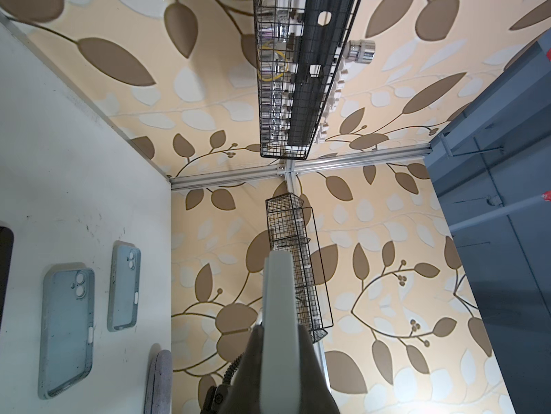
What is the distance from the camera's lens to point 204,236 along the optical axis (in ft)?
2.600

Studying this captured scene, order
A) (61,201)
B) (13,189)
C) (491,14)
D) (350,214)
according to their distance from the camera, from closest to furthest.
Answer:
(13,189), (61,201), (491,14), (350,214)

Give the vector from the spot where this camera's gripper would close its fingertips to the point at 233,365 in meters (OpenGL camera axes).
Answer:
(-0.053, -0.131, -0.190)

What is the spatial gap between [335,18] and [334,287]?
0.665 meters

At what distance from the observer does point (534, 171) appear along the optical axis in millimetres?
2215

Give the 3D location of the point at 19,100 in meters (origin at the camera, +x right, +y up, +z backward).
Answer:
(-0.340, 0.133, -0.313)

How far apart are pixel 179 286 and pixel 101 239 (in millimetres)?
367

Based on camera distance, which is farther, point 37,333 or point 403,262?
point 403,262

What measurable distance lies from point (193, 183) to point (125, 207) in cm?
32.1

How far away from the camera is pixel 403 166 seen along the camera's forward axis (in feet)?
2.832

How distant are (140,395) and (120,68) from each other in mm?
596

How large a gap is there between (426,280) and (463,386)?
279 mm

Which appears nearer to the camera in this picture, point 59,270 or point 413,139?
point 59,270

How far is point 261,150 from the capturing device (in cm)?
41.8

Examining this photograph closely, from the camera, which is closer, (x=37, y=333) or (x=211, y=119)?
(x=37, y=333)

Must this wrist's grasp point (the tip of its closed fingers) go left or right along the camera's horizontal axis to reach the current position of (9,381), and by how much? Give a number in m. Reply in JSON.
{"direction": "left", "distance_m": 0.296}

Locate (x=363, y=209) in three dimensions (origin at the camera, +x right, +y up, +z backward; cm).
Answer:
(31.3, -1.0, -81.0)

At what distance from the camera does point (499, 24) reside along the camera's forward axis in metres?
0.442

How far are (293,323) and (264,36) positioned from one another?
0.255m

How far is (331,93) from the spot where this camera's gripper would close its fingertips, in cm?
30.6

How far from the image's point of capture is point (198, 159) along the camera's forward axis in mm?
729

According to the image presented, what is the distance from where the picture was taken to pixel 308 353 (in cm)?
7.5

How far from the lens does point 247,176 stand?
2.730 feet

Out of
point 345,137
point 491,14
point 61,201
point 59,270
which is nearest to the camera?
point 59,270

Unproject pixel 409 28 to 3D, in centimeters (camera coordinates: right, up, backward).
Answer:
(25.0, 31.2, -42.4)

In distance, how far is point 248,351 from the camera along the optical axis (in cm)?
7.7

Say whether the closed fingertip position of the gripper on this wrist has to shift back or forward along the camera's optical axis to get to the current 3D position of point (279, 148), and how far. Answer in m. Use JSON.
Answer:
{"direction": "forward", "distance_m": 0.323}
